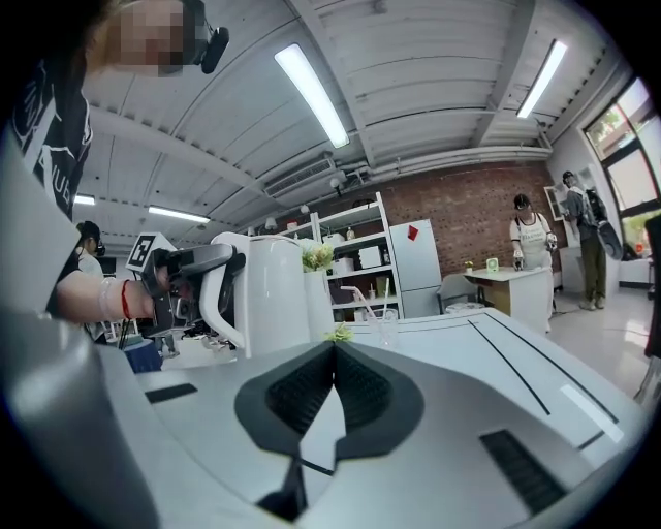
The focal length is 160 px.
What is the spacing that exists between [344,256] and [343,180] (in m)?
1.251

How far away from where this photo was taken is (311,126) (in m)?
1.562

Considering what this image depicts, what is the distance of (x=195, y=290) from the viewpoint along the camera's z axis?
0.189m

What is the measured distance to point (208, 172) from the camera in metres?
1.788

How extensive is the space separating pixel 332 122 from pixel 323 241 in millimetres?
1450

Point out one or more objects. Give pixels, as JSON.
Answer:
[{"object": "kettle", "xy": [270, 296]}]

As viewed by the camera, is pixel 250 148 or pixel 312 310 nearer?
pixel 312 310

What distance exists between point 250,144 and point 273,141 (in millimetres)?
305

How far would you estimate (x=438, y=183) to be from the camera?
2.129 metres

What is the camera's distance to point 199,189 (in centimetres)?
207.9

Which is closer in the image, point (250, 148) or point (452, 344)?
point (452, 344)

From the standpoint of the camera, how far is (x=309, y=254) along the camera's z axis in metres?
0.471

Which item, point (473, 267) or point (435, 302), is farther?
point (473, 267)

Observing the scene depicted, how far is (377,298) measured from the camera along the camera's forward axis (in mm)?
2021

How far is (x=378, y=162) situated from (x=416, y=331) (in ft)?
9.416

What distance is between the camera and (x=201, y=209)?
2660 mm

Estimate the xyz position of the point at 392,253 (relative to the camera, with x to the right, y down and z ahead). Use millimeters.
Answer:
(715, -131, 1825)

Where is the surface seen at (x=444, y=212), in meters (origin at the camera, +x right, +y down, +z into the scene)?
(1.761, -0.831, 2.117)
